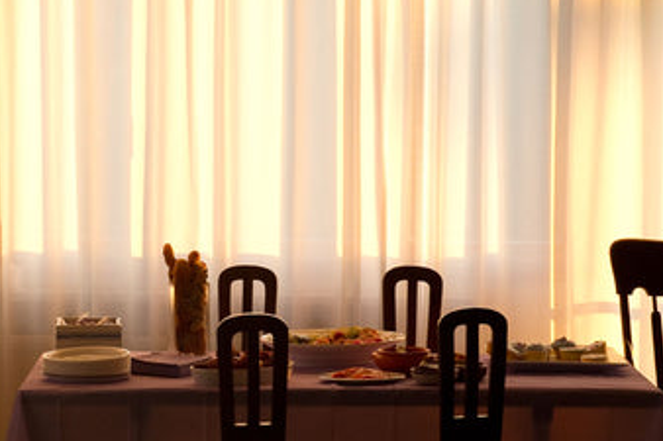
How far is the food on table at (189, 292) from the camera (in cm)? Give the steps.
Opposite edges: (169, 243), (184, 353)
Physical span ≈ 30.4 cm
Span in the image = √((184 − 169)² + (353 − 243)²) = 111 px
Focal length ≈ 1510 px
Depth = focal length × physical span ÷ span in the image = 1510 × 30.4 ÷ 111 = 413.5 cm
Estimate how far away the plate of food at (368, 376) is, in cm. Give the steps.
Opposite edges: (322, 377), (406, 377)
Physical span ≈ 21.0 cm
Span in the image = 406 − 322 = 84 px
Depth = focal length × physical span ÷ span in the image = 1510 × 21.0 ÷ 84 = 377.5 cm
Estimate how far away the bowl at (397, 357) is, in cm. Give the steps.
Opposite edges: (373, 351), (427, 357)
Physical span ≈ 13.9 cm
Span in the image = √((427 − 373)² + (357 − 351)²) = 54 px
Depth = focal length × physical span ÷ span in the image = 1510 × 13.9 ÷ 54 = 388.7 cm
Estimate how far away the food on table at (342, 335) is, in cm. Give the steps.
Opposite edges: (290, 335), (383, 335)
Physical span ≈ 25.4 cm
Span in the image = 383 − 290 = 93 px
Depth = focal length × physical span ÷ span in the image = 1510 × 25.4 ÷ 93 = 412.4 cm
